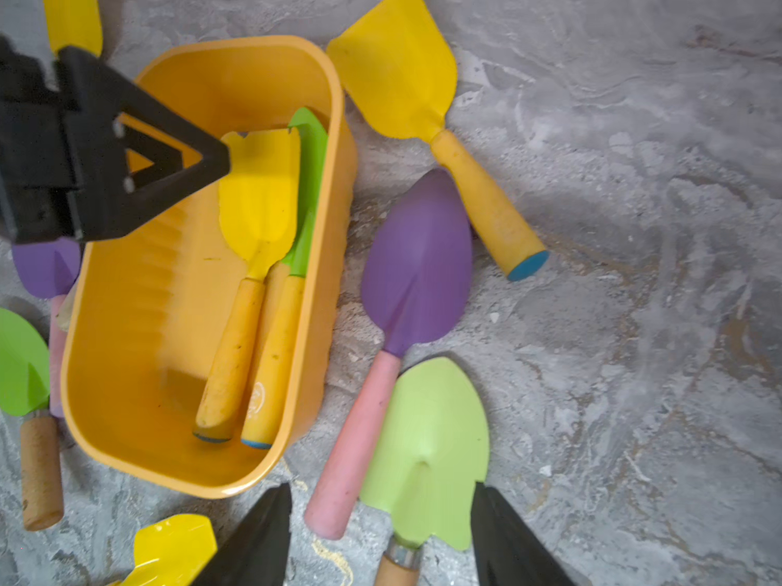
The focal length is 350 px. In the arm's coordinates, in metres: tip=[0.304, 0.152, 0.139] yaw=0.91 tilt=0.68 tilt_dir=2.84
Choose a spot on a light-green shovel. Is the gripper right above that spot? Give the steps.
Light-green shovel: at (427, 447)
Where the gripper would land: (441, 430)
Error right in the picture ~ -0.008 m
Error up in the picture ~ -0.010 m
Picture right, in the arm's axes = (cos(yaw), sin(yaw)) = (cos(0.91), sin(0.91)) = (0.614, 0.790)
Picture up, in the arm's axes = (-sin(yaw), cos(yaw)) = (-0.790, 0.614)
Move = error right * picture right + error up * picture up = -0.008 * (0.614, 0.790) + (-0.010) * (-0.790, 0.614) = (0.003, -0.012) m
Target = tip + move = (0.304, 0.152) + (0.003, -0.012) = (0.307, 0.140) m
Distance to move = sqrt(0.003**2 + (-0.012)**2) = 0.012 m
Lined up (within 0.02 m)? 0.012 < 0.02, so yes
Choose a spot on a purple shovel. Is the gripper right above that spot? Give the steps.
Purple shovel: at (418, 257)
Where the gripper would land: (441, 430)
Error right in the picture ~ -0.012 m
Error up in the picture ~ 0.101 m
Picture right, in the arm's axes = (cos(yaw), sin(yaw)) = (cos(0.91), sin(0.91)) = (0.614, 0.790)
Picture up, in the arm's axes = (-sin(yaw), cos(yaw)) = (-0.790, 0.614)
Move = error right * picture right + error up * picture up = -0.012 * (0.614, 0.790) + 0.101 * (-0.790, 0.614) = (-0.087, 0.053) m
Target = tip + move = (0.304, 0.152) + (-0.087, 0.053) = (0.217, 0.205) m
Distance to move = sqrt((-0.087)**2 + 0.053**2) = 0.102 m
Lined up (within 0.02 m)? 0.102 >= 0.02, so no
